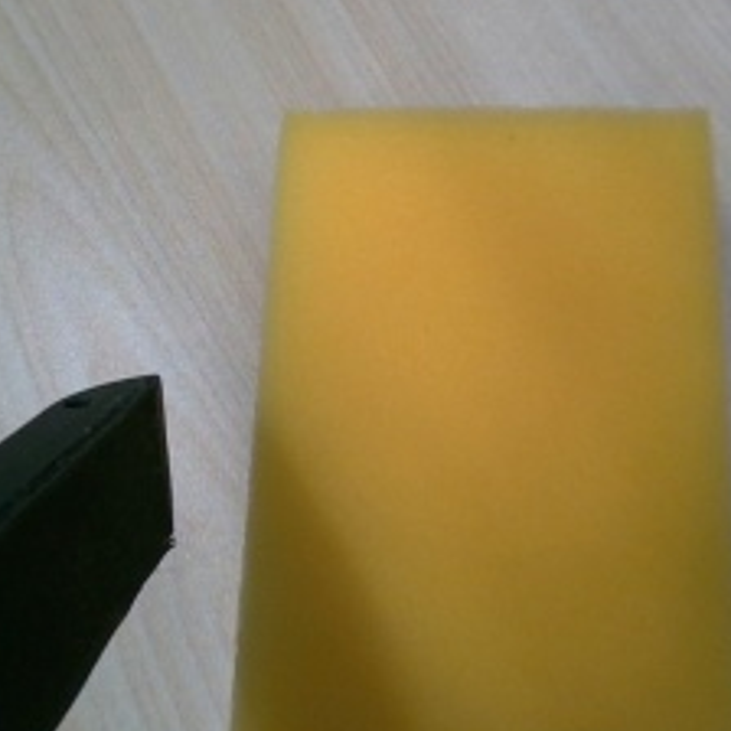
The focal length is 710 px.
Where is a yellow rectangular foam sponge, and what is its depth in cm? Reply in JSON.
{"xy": [491, 575], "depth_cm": 9.8}
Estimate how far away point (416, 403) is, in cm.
10.3
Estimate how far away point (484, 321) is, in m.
0.105
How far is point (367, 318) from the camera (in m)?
0.106
